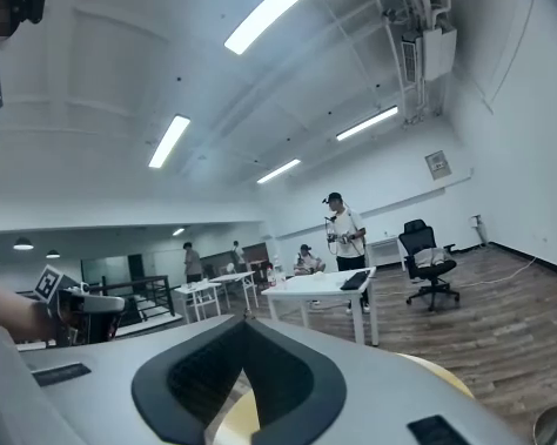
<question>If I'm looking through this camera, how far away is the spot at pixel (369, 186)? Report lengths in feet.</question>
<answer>15.2</answer>
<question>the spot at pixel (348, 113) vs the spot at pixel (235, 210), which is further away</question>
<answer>spot at pixel (235, 210)</answer>
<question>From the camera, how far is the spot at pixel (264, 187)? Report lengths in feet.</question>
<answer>21.9</answer>
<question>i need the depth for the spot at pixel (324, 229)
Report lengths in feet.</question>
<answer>18.1</answer>
